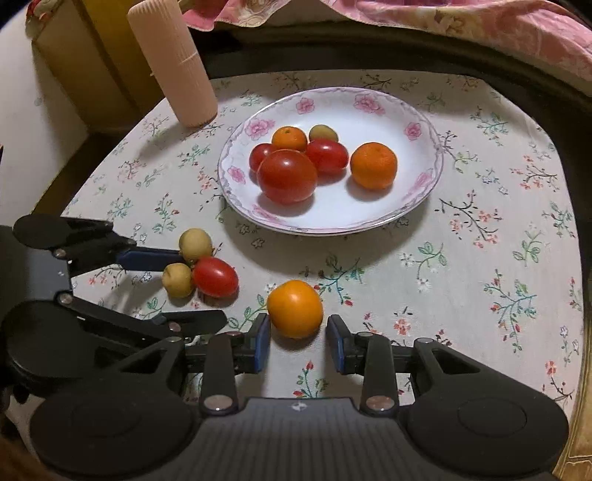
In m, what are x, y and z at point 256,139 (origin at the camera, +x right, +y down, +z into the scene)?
(-0.040, -0.110, 0.241)

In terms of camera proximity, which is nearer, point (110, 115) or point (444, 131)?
point (444, 131)

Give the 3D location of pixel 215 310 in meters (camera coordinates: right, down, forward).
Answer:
(-0.054, 0.035, 0.172)

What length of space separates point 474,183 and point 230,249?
211 millimetres

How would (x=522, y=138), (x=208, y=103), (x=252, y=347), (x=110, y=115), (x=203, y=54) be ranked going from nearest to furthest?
(x=252, y=347) → (x=522, y=138) → (x=208, y=103) → (x=203, y=54) → (x=110, y=115)

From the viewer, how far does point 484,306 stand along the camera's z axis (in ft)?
0.487

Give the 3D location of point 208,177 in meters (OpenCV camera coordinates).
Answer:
(-0.090, -0.078, 0.256)

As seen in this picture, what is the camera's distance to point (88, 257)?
138 millimetres

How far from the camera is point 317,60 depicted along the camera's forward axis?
0.284m

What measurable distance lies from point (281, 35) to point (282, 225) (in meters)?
0.303

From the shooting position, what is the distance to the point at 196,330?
156 millimetres

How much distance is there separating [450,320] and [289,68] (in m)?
0.348

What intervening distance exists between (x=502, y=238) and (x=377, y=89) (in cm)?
22.2

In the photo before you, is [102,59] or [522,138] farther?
[102,59]

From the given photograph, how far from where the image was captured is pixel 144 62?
511 millimetres

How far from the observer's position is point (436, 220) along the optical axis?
187 millimetres

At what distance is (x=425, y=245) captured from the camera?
0.179 meters

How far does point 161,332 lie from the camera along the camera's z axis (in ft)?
0.418

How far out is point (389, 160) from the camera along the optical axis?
17.9cm

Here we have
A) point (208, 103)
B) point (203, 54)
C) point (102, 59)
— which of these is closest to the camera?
point (208, 103)

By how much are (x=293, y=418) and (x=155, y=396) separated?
32mm

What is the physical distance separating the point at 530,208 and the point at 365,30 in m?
0.263
